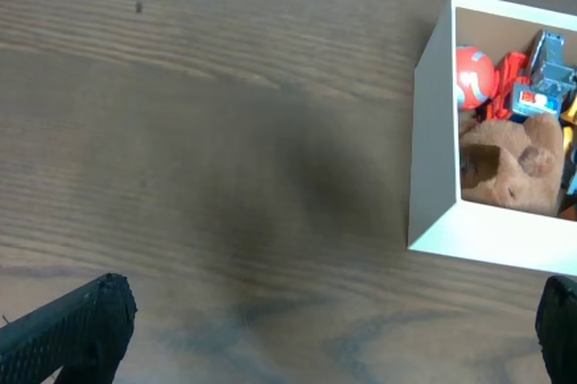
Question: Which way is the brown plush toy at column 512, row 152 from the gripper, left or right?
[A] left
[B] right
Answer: B

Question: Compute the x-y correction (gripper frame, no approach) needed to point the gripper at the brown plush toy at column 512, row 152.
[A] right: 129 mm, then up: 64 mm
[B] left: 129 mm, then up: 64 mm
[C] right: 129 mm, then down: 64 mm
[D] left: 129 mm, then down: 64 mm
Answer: C

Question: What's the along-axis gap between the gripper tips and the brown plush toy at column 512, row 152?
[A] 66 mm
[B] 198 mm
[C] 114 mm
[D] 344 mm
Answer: B

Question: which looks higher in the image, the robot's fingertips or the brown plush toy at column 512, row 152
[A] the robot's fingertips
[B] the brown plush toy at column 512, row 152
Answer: B

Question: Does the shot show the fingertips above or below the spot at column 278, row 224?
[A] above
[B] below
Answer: B

